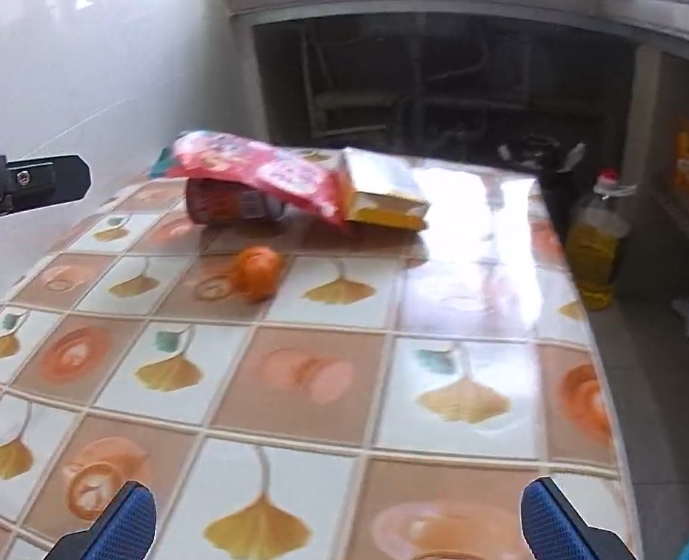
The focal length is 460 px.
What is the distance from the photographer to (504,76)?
4.128 ft

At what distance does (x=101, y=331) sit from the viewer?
34.1 centimetres

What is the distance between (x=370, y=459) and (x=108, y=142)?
0.660m

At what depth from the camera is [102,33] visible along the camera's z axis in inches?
23.15

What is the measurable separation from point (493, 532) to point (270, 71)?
4.308ft

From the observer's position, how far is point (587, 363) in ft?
0.876

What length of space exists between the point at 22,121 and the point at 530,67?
4.274 feet

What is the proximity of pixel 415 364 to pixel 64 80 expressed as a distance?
617 millimetres

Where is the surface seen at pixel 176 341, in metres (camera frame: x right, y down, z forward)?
(-0.125, 0.043, 0.322)

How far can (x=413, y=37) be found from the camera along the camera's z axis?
49.48 inches

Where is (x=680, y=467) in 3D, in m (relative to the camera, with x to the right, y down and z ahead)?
(0.637, 0.316, 0.631)

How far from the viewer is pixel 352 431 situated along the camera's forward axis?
0.241 metres

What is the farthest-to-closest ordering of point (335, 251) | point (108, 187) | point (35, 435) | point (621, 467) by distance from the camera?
point (108, 187), point (335, 251), point (35, 435), point (621, 467)

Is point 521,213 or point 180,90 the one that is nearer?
point 521,213

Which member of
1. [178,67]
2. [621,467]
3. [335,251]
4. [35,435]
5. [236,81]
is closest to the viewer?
[621,467]

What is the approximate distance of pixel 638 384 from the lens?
807 millimetres

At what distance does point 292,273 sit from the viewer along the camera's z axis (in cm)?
38.1

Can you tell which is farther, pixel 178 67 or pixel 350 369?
pixel 178 67

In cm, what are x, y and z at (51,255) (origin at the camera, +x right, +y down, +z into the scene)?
(-34.7, -4.4, 46.5)

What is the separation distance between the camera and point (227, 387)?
0.278 m

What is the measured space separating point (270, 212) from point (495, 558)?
0.354 metres

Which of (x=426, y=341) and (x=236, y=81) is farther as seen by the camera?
(x=236, y=81)

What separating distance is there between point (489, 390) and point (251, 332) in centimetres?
16.9
